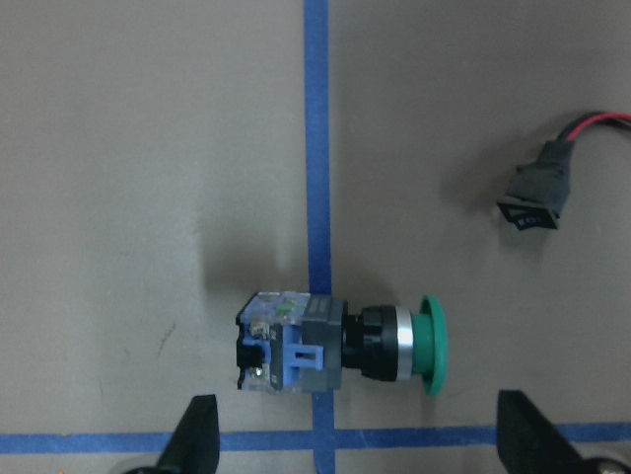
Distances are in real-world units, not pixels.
[request] Distance of the spot at pixel x=215, y=198 relative to the spot at pixel x=291, y=46? A rough figure will do.
[reply] About 70 mm.
[request] For this image, is the spot at pixel x=291, y=46 less than 90 mm away from the camera?
[reply] No.
[request] The spot at pixel x=458, y=55 is how far from the camera? A rough figure will do.
[reply] About 190 mm.
[request] Depth of the spot at pixel x=517, y=380 from the viewer? A rough figure will do.
[reply] About 212 mm.
